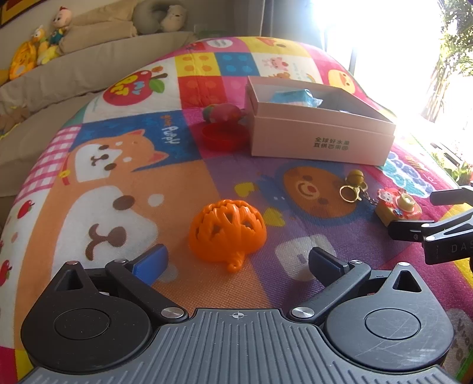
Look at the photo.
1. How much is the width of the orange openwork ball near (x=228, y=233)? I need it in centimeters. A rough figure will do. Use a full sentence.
Side to side, the width of the orange openwork ball near (x=228, y=233) is about 5 centimeters.
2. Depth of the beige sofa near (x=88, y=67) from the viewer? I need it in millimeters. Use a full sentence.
In camera coordinates, the beige sofa near (x=88, y=67) has a depth of 835 millimeters.
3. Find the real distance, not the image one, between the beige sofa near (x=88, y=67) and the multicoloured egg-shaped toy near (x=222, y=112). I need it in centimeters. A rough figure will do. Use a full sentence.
The Euclidean distance from the beige sofa near (x=88, y=67) to the multicoloured egg-shaped toy near (x=222, y=112) measures 109 centimeters.
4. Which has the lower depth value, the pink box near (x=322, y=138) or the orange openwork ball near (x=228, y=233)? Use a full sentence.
Of the pink box near (x=322, y=138) and the orange openwork ball near (x=228, y=233), the lower depth value goes to the orange openwork ball.
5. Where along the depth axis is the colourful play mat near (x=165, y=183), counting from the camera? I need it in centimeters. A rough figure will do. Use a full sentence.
From where the picture was taken, the colourful play mat near (x=165, y=183) is about 22 centimeters away.
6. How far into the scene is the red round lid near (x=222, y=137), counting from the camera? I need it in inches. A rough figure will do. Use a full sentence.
The red round lid near (x=222, y=137) sits 12 inches from the camera.
